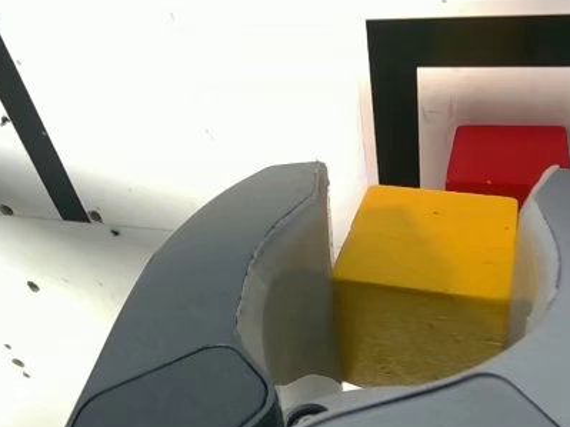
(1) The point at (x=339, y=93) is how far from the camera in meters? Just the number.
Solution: 0.223
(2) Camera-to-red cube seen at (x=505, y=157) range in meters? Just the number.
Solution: 0.188
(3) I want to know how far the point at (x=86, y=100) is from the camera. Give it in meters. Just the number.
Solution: 0.270
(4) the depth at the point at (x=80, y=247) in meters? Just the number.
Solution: 0.343
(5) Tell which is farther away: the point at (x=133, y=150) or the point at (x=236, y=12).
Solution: point at (x=133, y=150)
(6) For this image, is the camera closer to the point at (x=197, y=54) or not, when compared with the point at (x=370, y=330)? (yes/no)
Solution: No.
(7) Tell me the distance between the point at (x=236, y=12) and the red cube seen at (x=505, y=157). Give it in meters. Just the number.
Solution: 0.115
